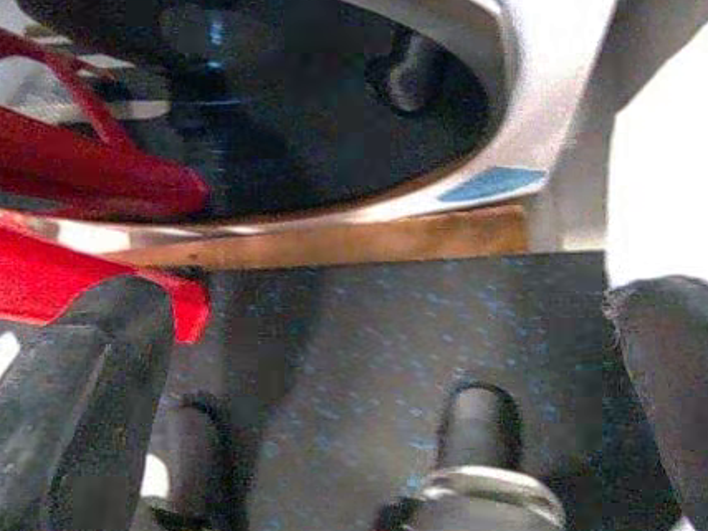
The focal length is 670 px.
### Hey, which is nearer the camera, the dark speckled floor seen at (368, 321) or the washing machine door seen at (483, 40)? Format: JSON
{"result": "washing machine door"}

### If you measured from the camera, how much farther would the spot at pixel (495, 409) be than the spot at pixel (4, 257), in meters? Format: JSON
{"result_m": 0.151}

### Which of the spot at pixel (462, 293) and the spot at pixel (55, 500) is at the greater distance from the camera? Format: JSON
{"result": "spot at pixel (462, 293)"}

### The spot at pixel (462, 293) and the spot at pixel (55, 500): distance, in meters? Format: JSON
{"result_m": 0.583}

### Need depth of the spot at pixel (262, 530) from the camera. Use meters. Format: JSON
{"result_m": 0.631}

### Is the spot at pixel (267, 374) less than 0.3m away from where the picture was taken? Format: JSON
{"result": false}

